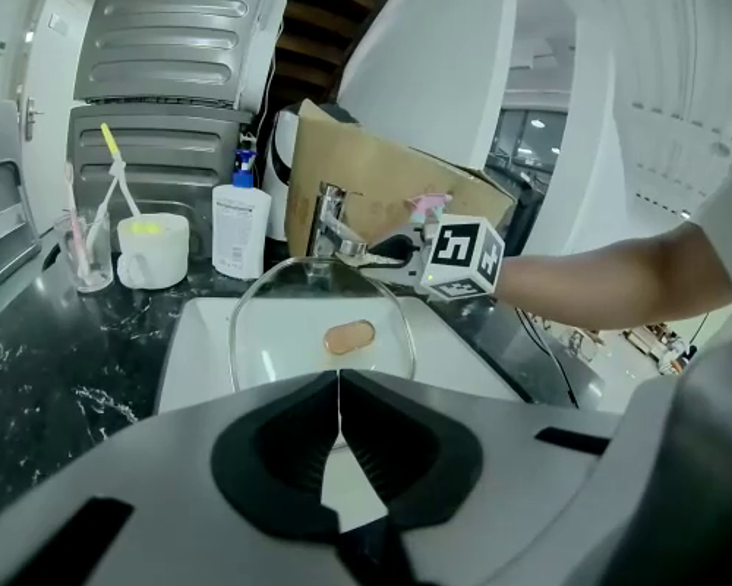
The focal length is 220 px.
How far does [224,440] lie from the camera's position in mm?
51

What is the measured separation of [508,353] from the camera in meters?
0.39

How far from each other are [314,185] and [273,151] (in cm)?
90.7

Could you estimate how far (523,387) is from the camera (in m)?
0.31

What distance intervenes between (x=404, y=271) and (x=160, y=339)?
0.32 m

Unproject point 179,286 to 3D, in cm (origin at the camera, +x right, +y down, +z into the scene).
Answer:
(-27.2, -0.2, 25.7)

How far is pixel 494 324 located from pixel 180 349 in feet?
1.84

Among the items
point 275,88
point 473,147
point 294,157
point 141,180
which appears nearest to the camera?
point 141,180

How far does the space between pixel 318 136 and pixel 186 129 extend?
344mm

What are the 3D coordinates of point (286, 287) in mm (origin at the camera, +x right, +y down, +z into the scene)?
(-135, -7, 361)

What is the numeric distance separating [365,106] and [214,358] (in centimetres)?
181.4

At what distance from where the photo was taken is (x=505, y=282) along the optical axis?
274 mm

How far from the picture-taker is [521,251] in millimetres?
1406

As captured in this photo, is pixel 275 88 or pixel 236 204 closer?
pixel 236 204

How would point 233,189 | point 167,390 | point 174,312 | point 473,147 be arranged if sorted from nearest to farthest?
point 167,390
point 174,312
point 233,189
point 473,147

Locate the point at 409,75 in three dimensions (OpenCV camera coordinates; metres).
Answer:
(0.295, -1.206, 0.907)

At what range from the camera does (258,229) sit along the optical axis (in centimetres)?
29.5

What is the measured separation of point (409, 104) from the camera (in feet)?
3.13

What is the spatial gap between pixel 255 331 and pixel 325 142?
0.42 m

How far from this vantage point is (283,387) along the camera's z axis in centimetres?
8.6

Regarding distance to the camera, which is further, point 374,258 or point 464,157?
point 464,157

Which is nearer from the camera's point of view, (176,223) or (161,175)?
(176,223)

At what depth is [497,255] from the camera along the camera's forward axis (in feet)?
0.81
